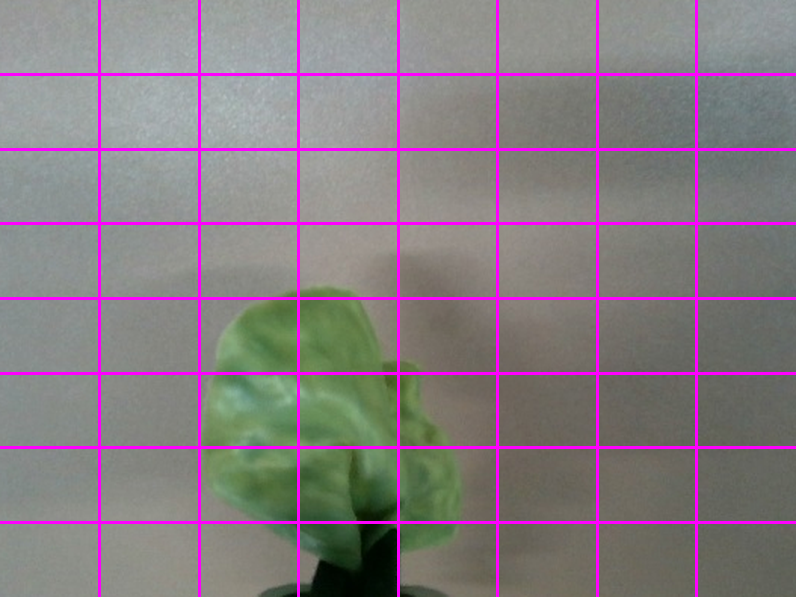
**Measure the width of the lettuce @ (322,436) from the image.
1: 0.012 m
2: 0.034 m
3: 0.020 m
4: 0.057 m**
4

